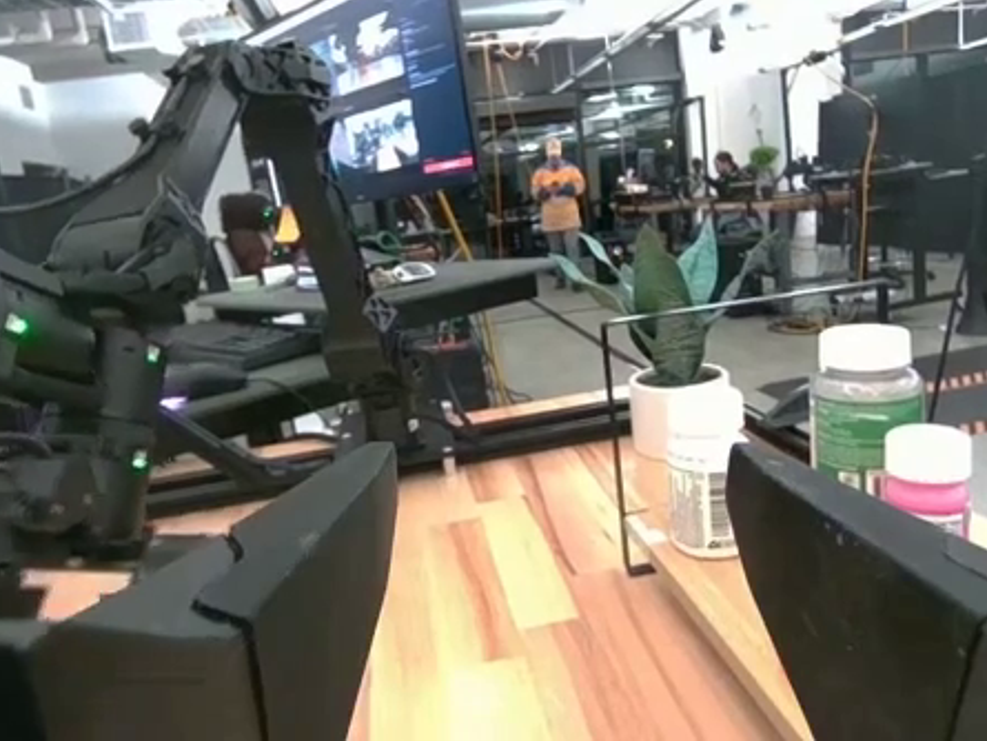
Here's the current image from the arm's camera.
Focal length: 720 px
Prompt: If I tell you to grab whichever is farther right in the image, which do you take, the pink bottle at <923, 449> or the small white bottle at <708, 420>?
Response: the pink bottle

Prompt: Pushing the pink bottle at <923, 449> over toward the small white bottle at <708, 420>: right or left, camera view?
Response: left

